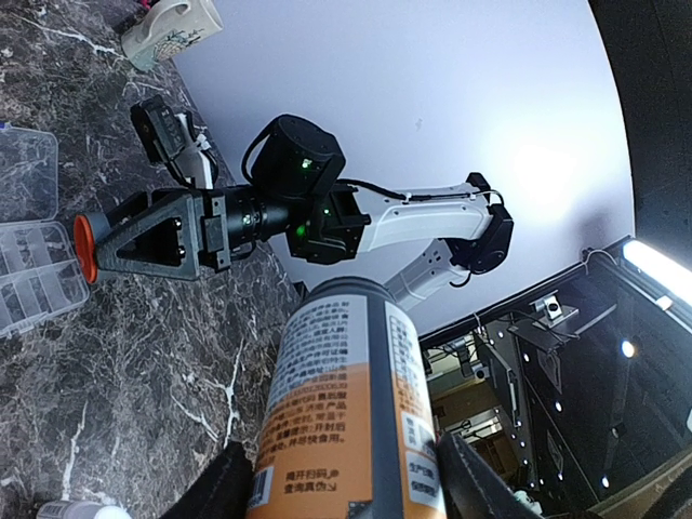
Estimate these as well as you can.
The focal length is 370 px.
(1) farther from camera: the amber bottle at pixel column 346, row 400 or point column 36, row 289? Format: JSON
Solution: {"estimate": "point column 36, row 289"}
(2) Pick the farther one: point column 231, row 311 or point column 350, row 486. Format: JSON
Solution: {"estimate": "point column 231, row 311"}
(3) what is distance of point column 354, row 204 to the camera
Measure in centimeters. Format: JSON
Solution: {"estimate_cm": 39.8}
(4) Need to know the nearer one: point column 520, row 258 or point column 612, row 362. Format: JSON
Solution: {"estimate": "point column 520, row 258"}
(5) Distance of point column 533, row 230 from camera < 40 centimetres? Format: JSON
Solution: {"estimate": false}
(6) Measure the straight-line distance from the amber bottle at pixel column 346, row 400 to point column 612, row 362. Measure in centimeters. Format: JSON
Solution: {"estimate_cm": 470.4}
